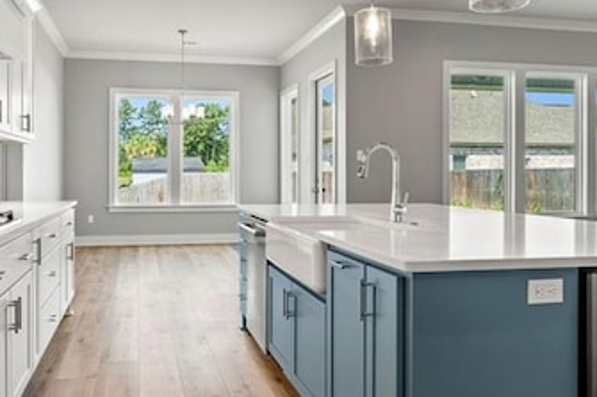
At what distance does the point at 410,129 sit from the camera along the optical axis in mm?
5813

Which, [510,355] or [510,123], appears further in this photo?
[510,123]

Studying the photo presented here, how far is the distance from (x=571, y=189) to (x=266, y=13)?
13.1 ft

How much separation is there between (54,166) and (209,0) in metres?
2.94

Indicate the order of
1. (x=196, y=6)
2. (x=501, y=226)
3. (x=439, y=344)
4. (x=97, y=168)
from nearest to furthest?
(x=439, y=344)
(x=501, y=226)
(x=196, y=6)
(x=97, y=168)

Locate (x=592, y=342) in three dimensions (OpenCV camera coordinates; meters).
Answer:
(0.85, 0.42, 1.73)

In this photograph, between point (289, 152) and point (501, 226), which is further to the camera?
point (289, 152)

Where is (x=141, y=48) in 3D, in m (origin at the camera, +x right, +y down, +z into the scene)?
(-2.18, -2.07, 7.18)

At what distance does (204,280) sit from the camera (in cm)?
547

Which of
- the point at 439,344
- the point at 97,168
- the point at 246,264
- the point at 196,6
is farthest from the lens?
the point at 97,168

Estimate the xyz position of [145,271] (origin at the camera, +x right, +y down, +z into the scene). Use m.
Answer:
(-1.69, 0.79, 5.83)

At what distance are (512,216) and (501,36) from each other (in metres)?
3.74

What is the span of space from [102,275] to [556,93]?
541cm

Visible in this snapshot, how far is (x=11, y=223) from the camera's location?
7.79ft

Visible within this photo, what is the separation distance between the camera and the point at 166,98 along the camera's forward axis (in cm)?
775

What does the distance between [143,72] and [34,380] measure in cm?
555

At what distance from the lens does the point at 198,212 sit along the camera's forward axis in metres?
7.92

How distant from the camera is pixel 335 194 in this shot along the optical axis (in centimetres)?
603

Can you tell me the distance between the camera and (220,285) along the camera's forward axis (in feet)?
17.2

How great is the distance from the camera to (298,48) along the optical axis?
7090mm

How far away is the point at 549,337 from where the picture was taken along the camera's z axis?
172cm

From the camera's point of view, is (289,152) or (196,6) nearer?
(196,6)

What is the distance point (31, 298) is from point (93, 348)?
914 millimetres
